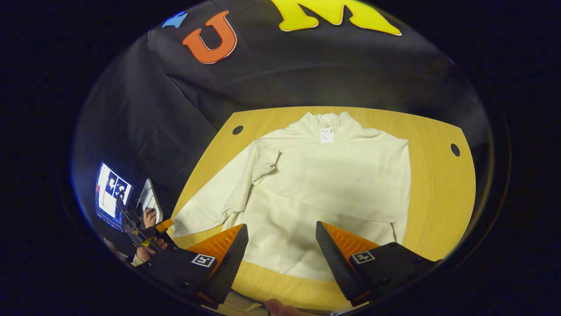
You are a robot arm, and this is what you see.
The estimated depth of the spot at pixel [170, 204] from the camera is 944 mm.
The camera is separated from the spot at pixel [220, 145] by 555 mm.
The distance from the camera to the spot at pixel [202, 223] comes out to 360 mm.
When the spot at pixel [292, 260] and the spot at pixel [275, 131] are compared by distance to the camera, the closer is the spot at pixel [292, 260].
